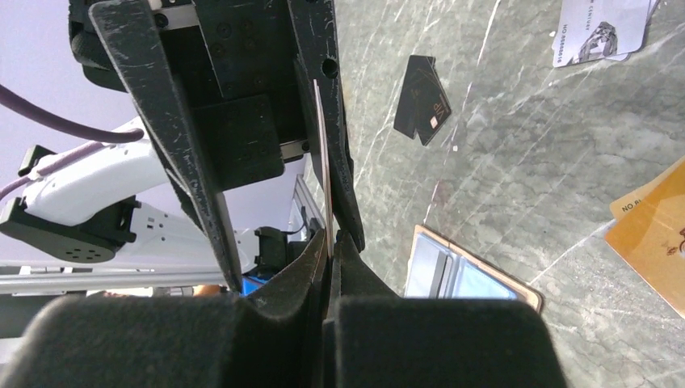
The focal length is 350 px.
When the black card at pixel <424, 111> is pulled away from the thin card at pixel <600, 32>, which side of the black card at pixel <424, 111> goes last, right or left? right
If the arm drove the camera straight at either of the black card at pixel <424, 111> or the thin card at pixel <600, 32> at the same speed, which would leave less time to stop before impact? the thin card
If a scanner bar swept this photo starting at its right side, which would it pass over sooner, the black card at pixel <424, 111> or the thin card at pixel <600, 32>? the thin card
